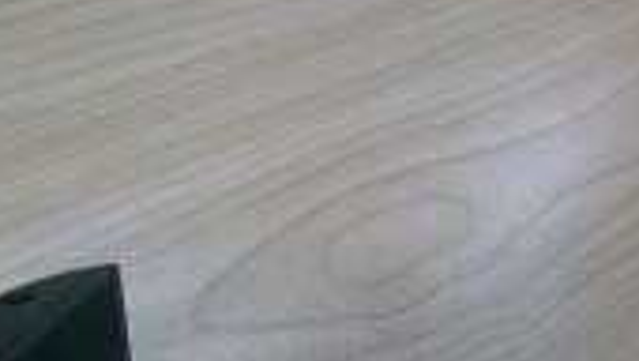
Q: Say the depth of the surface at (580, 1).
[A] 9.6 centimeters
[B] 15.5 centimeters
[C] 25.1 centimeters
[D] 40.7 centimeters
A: B
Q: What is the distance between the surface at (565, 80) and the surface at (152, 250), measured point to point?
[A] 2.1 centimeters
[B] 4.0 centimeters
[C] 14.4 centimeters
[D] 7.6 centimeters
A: D
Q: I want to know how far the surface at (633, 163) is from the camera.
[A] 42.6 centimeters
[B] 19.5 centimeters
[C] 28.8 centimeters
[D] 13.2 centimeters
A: D
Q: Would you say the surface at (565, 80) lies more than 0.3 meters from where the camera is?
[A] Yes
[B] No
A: B
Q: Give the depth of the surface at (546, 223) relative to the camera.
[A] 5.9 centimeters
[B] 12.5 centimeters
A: B
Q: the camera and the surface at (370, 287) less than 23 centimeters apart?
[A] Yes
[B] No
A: A
